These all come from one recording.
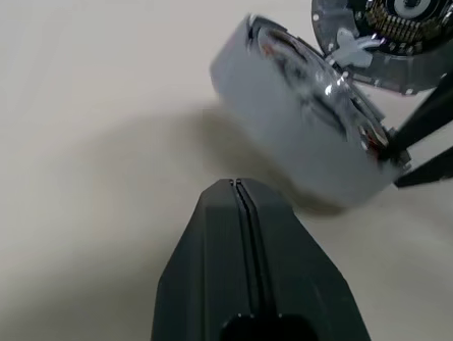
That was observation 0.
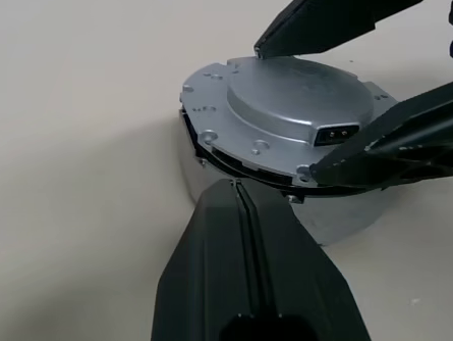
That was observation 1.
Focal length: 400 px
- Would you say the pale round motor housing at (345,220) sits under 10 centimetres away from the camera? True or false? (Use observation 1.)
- False
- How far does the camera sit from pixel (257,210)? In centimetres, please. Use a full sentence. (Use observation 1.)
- Measured from the camera, pixel (257,210) is 7.5 centimetres away.
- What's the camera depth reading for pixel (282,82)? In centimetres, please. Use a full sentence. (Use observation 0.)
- Pixel (282,82) is at a depth of 13.6 centimetres.
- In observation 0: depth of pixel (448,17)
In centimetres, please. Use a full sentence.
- The photo places pixel (448,17) at a depth of 14.8 centimetres.
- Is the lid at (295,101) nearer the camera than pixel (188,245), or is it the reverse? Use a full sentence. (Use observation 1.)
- Between pixel (188,245) and the lid at (295,101), the nearer to the camera turns out to be pixel (188,245).
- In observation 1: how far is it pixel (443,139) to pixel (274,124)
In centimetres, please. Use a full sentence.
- distance from pixel (443,139) to pixel (274,124) is roughly 5.1 centimetres
